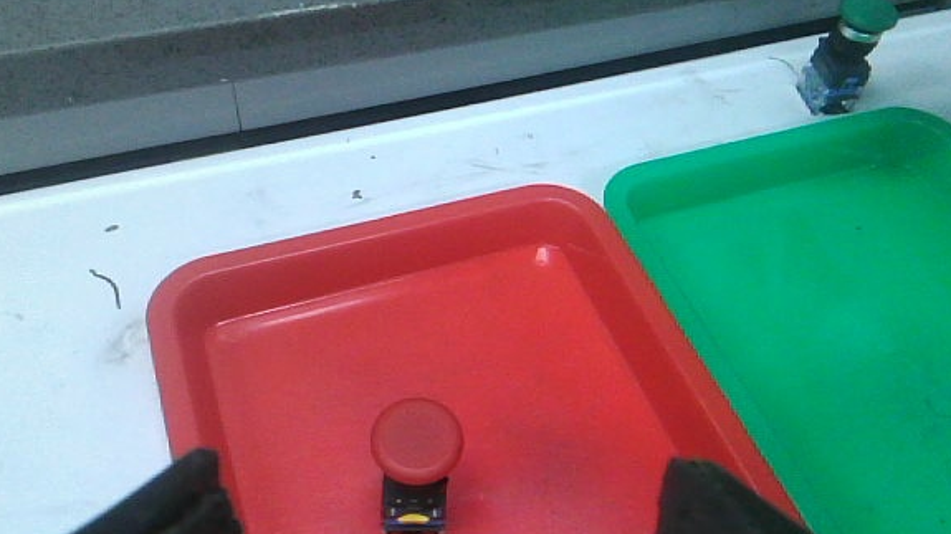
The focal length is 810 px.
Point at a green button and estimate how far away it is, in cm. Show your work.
Pixel: (865, 14)
Edges: (840, 7), (897, 18)
Size in pixels = sqrt((897 - 840)**2 + (18 - 7)**2) = 58 px
Physical size ~ 3.7 cm
Distance from the camera = focal length * physical size / size in pixels = 810 * 3.7 / 58 = 51.7 cm
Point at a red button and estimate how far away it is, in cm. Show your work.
Pixel: (417, 437)
Edges: (371, 441), (462, 441)
Size in pixels = 462 - 371 = 91 px
Physical size ~ 3.7 cm
Distance from the camera = focal length * physical size / size in pixels = 810 * 3.7 / 91 = 32.9 cm
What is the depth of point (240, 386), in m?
0.425
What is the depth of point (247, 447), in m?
0.404
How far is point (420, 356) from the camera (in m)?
0.442
